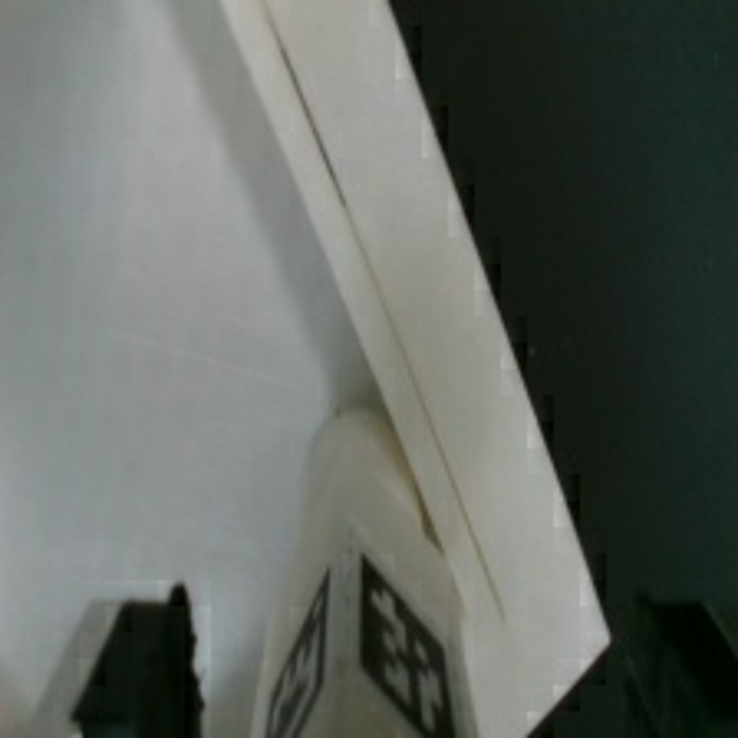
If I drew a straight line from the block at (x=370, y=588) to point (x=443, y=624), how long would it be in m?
0.017 m
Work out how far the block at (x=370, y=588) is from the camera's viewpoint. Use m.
0.096 m
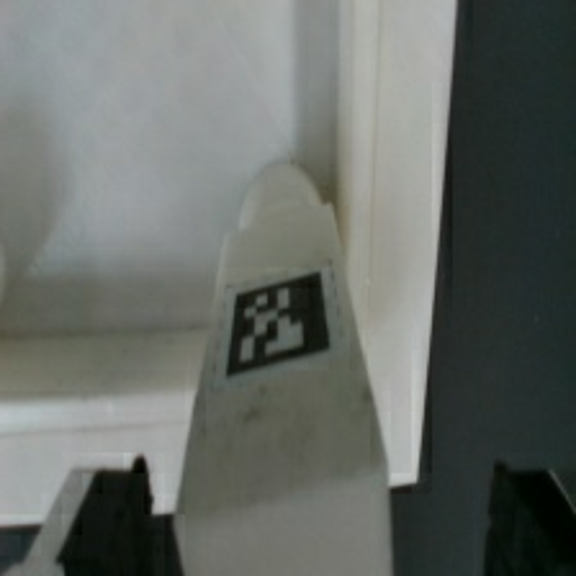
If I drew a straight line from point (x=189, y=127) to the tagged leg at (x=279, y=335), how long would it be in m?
0.073 m
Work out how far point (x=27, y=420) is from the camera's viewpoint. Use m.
0.130 m
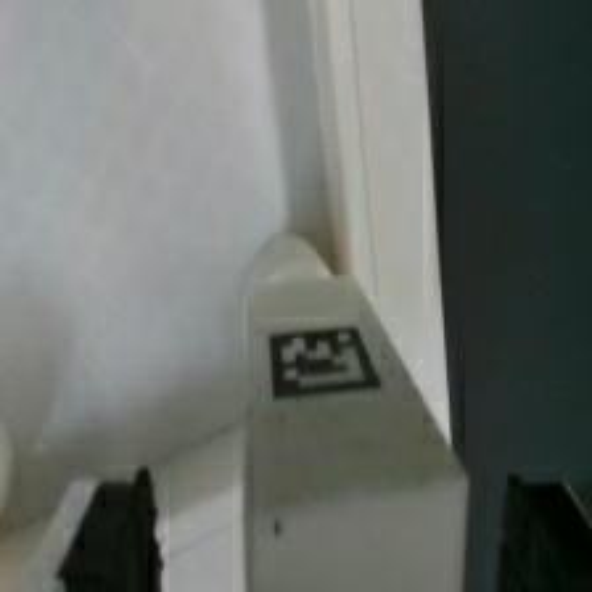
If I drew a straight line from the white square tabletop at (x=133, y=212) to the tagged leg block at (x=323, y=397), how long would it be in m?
0.092 m
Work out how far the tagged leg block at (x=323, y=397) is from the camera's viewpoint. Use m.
0.076 m
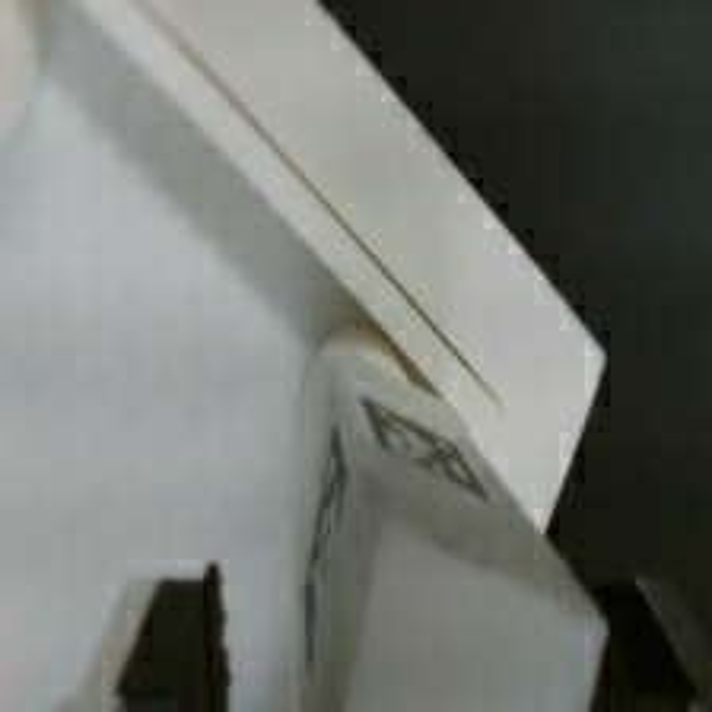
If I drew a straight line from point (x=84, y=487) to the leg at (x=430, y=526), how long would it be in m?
0.116 m
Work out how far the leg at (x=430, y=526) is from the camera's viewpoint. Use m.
0.064 m
